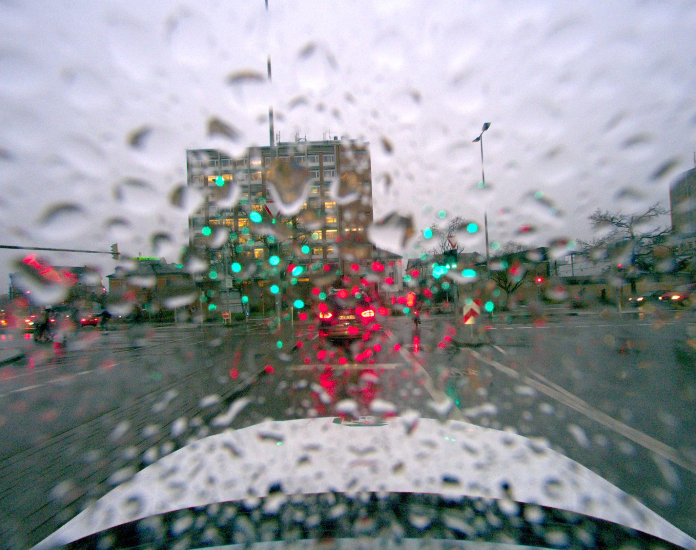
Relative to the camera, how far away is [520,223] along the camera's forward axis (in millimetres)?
9635

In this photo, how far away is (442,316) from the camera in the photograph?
1029 centimetres

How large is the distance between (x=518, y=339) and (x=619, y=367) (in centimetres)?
320

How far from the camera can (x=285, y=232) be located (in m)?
10.7

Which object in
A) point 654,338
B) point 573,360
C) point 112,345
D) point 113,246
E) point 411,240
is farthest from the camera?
point 112,345

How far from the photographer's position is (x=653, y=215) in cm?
4152

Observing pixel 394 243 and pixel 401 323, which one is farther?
pixel 394 243

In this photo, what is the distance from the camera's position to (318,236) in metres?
10.8

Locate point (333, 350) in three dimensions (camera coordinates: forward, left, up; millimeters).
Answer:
(9527, 432, -2179)

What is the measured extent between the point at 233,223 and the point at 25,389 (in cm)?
614

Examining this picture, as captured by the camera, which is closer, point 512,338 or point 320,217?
point 512,338

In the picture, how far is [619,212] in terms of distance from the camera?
4112cm

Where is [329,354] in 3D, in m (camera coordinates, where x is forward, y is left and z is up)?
(9.38, 0.55, -2.28)

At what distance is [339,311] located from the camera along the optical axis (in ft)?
32.0

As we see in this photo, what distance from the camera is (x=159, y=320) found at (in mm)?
47651

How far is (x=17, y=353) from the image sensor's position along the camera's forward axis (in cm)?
1313

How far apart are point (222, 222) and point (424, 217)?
25.2 ft

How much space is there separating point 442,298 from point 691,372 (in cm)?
572

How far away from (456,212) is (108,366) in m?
10.7

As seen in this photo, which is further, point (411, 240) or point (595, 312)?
point (595, 312)

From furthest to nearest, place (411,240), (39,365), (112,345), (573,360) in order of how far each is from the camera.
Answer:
(112,345) > (39,365) > (411,240) > (573,360)

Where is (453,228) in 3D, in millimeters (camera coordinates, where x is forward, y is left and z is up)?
(10263, -3274, 1430)

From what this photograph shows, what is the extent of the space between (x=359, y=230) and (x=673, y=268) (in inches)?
2167
